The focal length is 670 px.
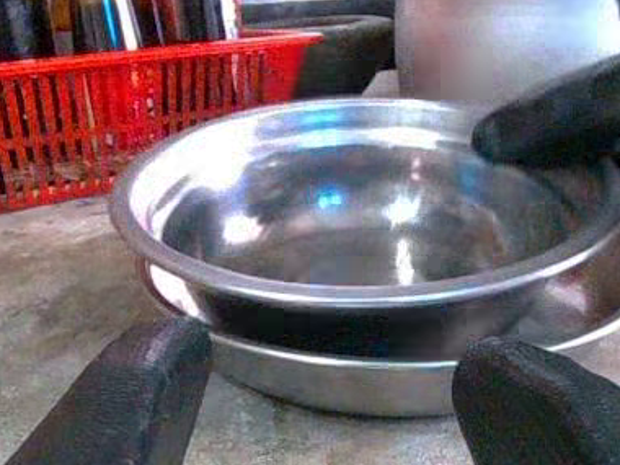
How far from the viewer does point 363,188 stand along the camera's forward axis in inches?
10.85

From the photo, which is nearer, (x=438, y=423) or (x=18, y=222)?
(x=438, y=423)

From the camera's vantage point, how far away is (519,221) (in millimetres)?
242

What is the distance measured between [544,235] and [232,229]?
11.8 cm

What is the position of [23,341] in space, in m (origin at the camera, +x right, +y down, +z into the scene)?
(-0.107, 0.041, 0.240)

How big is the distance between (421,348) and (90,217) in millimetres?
256

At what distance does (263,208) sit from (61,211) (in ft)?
0.58

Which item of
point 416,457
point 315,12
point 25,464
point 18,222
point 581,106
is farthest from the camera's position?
point 315,12

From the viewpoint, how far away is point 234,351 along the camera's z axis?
0.18m

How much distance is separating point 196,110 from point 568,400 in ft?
1.28

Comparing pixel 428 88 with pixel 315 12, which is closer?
pixel 428 88

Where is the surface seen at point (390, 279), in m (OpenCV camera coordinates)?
(0.030, 0.018, 0.248)

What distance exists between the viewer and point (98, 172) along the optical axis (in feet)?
1.37

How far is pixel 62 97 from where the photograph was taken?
0.38m

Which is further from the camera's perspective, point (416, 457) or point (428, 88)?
point (428, 88)

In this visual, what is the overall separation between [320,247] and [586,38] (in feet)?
0.73

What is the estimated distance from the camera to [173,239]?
0.25 m

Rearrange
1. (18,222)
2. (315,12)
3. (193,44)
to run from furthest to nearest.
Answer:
(315,12)
(193,44)
(18,222)

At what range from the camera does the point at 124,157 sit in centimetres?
42.3

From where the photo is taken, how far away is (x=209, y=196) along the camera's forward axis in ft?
0.88

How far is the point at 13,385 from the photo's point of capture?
8.33 inches

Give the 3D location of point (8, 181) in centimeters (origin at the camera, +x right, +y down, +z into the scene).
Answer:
(-17.9, -3.0, 38.8)

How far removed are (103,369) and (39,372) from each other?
160mm
